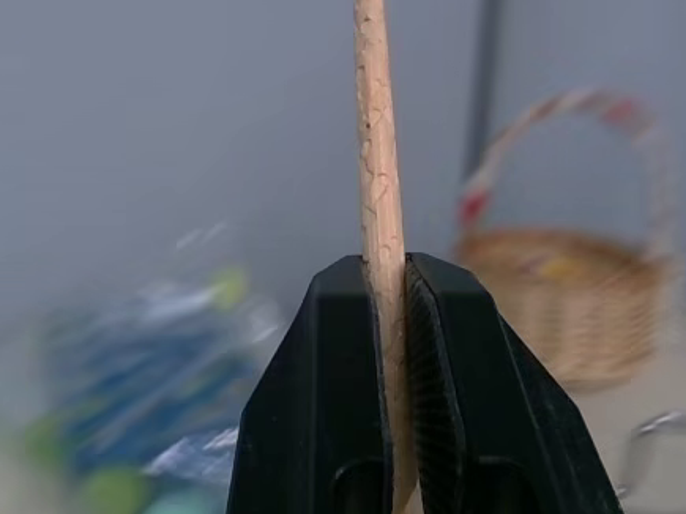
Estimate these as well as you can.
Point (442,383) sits 7 centimeters from the camera.
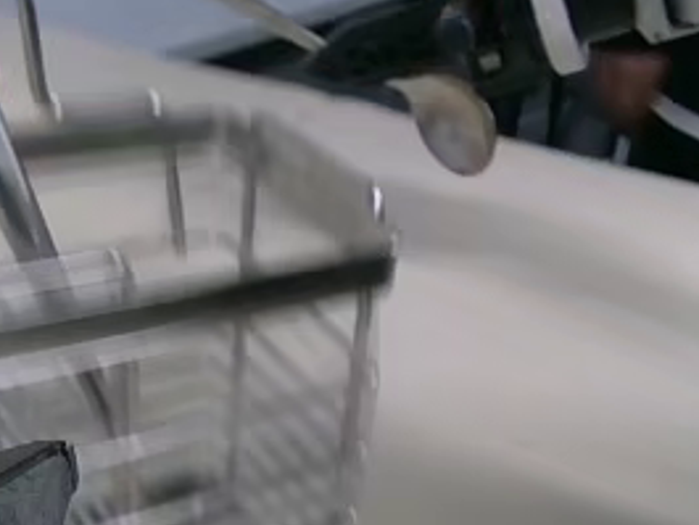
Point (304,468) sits 24 centimeters from the camera.
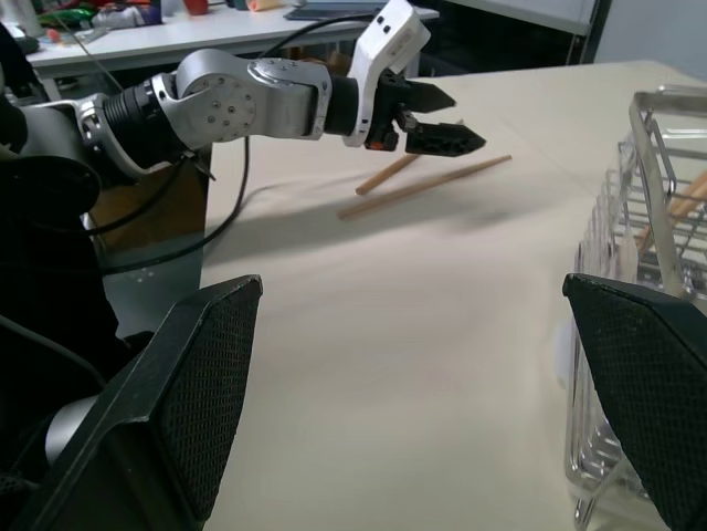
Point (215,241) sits 40 centimeters from the camera.
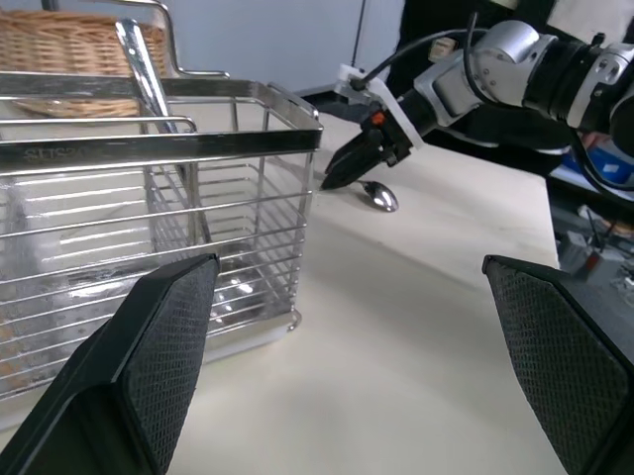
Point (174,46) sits 20 centimeters from the camera.
